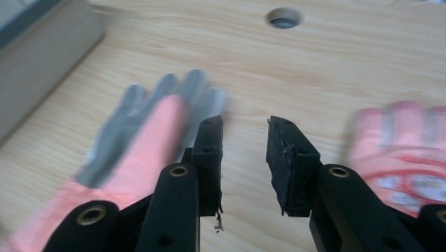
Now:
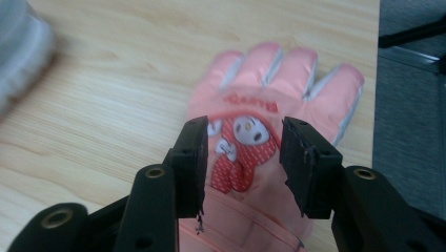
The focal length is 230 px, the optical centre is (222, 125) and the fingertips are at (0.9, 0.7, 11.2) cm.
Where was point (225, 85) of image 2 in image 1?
[387, 144]
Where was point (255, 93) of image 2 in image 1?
[428, 154]
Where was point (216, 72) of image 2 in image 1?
[370, 131]
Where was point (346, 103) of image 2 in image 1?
out of view
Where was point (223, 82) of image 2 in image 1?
[381, 140]
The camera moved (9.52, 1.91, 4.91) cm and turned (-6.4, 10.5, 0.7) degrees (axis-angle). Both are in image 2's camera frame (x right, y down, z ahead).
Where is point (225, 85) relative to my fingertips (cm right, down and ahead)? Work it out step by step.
Same point in image 1: (387, 144)
Lens distortion: small
Without the rotation = (387, 144) rotated by (6.4, -10.5, -0.7) degrees = (330, 116)
Parallax in x = 330 - 225 = 105 px
Pixels from centre = 330 - 222 = 108 px
Depth = (focal length · move right - pixels from centre · move ahead) / parallax = (230 · 9.52 - 108 · 4.91) / 105 = (2189.6 - 530.28) / 105 = 1659.32 / 105 = 15.8 cm
Right of the camera = (x - centre x) · depth / focal length = (225 - 222) · 15.8 / 230 = 0.2 cm
Down from the camera = (y - centre y) · depth / focal length = (85 - 125) · 15.8 / 230 = -2.7 cm
From the fingertips = (right, down, depth) - fingertips = (0.2, -2.7, 15.8) - (0.9, 0.7, 11.2) = (-0.7, -3.4, 4.6) cm
Between the fingers? no
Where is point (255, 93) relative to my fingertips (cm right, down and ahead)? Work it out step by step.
Same point in image 1: (428, 154)
Lens distortion: small
Without the rotation = (428, 154) rotated by (6.4, -10.5, -0.7) degrees = (361, 124)
Parallax in x = 361 - 255 = 106 px
Pixels from centre = 361 - 222 = 139 px
Depth = (focal length · move right - pixels from centre · move ahead) / parallax = (230 · 9.52 - 139 · 4.91) / 106 = (2189.6 - 682.49) / 106 = 1507.11 / 106 = 14.2 cm
Right of the camera = (x - centre x) · depth / focal length = (255 - 222) · 14.2 / 230 = 2.0 cm
Down from the camera = (y - centre y) · depth / focal length = (93 - 125) · 14.2 / 230 = -2.0 cm
From the fingertips = (right, down, depth) - fingertips = (2.0, -2.0, 14.2) - (0.9, 0.7, 11.2) = (1.1, -2.7, 3.0) cm
Between the fingers? no
